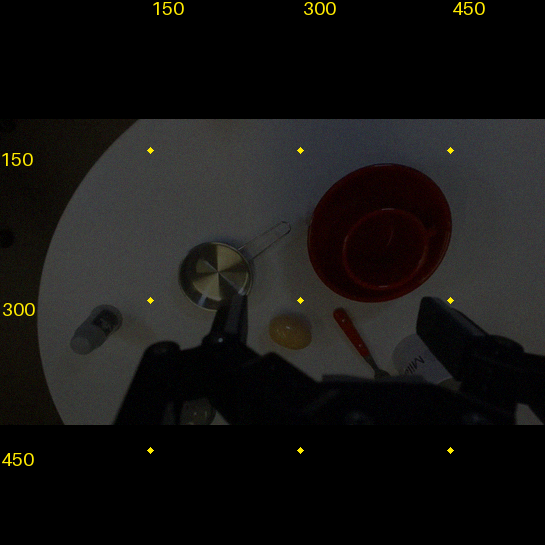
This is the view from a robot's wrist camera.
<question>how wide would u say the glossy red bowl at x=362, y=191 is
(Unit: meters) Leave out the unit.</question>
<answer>0.162</answer>
